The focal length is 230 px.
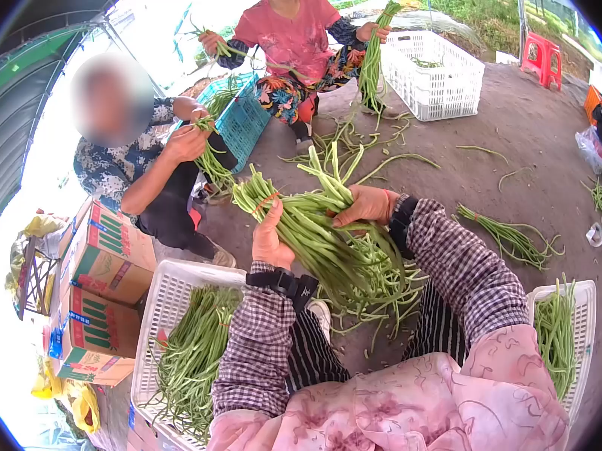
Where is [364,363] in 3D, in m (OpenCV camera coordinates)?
(0.202, 0.435, 0.613)

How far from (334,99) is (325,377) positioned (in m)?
1.365

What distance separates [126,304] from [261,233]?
1.186m

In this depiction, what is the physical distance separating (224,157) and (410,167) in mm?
769

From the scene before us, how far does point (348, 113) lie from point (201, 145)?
0.876 m

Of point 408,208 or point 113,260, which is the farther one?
point 113,260

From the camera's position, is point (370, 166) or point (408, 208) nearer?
point (408, 208)

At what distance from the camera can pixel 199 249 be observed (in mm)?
815

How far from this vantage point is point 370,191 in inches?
13.71

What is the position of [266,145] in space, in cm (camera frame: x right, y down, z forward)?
(-19.1, -44.2, 121.3)

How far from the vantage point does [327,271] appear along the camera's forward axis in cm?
38.5

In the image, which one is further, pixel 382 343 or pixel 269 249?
pixel 382 343

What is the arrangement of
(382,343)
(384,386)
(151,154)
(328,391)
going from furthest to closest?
(151,154)
(382,343)
(328,391)
(384,386)

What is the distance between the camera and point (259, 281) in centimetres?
33.1

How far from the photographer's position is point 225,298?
631mm

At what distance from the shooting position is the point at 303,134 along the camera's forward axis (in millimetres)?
1097

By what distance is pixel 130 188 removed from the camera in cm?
56.1

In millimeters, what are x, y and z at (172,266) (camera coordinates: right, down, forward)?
(-465, 150, 737)

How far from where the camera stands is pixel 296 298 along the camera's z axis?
35.6 centimetres

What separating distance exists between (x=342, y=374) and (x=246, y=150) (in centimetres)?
116.5

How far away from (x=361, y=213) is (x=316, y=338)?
0.233 meters

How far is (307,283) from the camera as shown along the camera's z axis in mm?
366

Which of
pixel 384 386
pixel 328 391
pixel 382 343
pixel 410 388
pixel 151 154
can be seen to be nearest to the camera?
pixel 410 388
